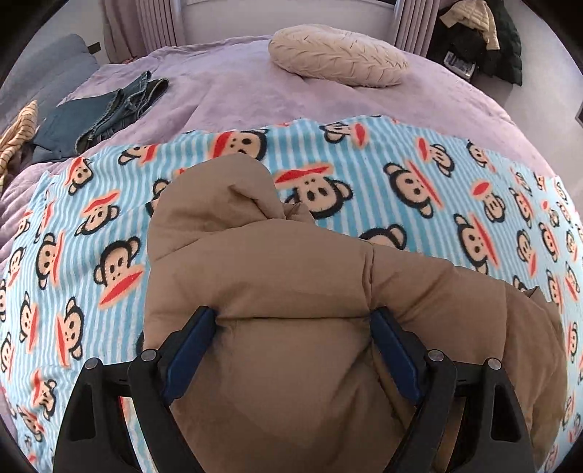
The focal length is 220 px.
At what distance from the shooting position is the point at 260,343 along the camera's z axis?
96 mm

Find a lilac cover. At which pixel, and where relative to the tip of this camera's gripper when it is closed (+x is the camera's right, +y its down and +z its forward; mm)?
[226, 91], offset (-139, -361, 238)

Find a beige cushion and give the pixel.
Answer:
[337,55]

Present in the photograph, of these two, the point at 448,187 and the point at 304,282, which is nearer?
the point at 304,282

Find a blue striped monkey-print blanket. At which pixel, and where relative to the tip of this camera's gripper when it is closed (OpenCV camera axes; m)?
(401, 182), offset (0.130, -0.114, 0.111)

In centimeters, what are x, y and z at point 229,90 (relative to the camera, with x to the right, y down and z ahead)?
(-13.4, -33.1, 37.1)

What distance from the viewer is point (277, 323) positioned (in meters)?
0.10

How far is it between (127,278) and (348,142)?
30.7cm

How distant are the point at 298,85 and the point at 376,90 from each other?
17.5 cm

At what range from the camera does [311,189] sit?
0.24 metres

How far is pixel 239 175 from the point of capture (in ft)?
0.43

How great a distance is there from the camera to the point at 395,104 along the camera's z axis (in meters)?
0.36

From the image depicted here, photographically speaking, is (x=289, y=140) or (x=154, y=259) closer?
(x=154, y=259)

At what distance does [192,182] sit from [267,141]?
0.531 feet

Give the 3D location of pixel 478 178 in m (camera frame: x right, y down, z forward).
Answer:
(0.306, -0.116, 0.265)

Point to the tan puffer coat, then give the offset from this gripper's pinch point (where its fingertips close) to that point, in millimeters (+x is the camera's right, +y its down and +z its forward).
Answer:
(292, 291), offset (0, -15, -31)

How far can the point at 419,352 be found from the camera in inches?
2.73

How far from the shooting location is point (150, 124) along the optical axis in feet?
1.04

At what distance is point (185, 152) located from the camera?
25.1 centimetres

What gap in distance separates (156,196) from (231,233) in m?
0.18

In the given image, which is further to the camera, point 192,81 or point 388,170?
point 192,81
